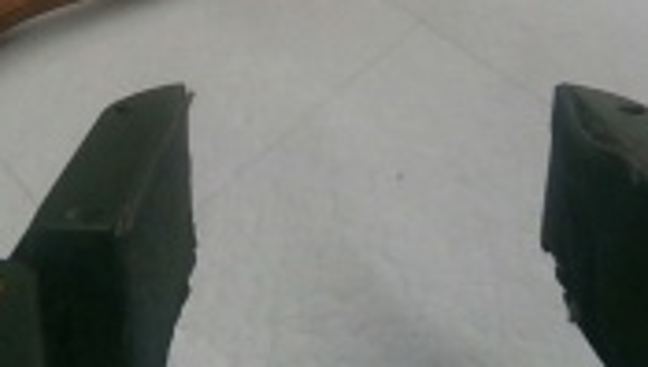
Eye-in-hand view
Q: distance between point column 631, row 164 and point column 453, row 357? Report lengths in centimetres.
7.4 centimetres

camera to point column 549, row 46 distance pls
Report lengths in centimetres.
18.0 centimetres

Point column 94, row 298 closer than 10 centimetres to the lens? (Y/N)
Y

